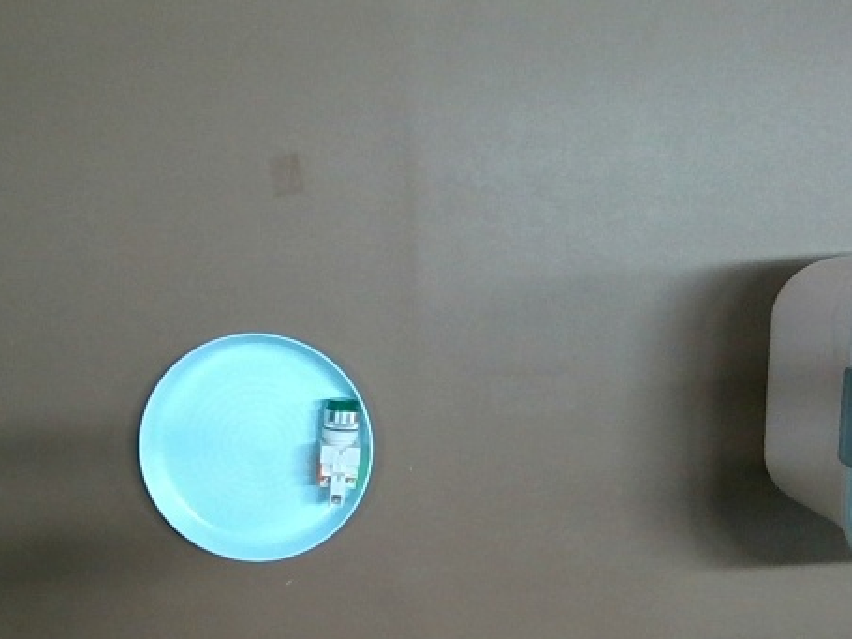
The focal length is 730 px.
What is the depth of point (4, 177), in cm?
55.2
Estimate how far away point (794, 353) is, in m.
0.532
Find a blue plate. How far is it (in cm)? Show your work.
Location: (231, 422)
Opposite edges: (255, 334), (255, 561)
Apparent size = 561 - 334 = 227 px
Physical size ≈ 18.4 cm
Distance from the camera = focal length × physical size / apparent size = 730 × 18.4 / 227 = 59.2 cm
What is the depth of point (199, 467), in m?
0.589
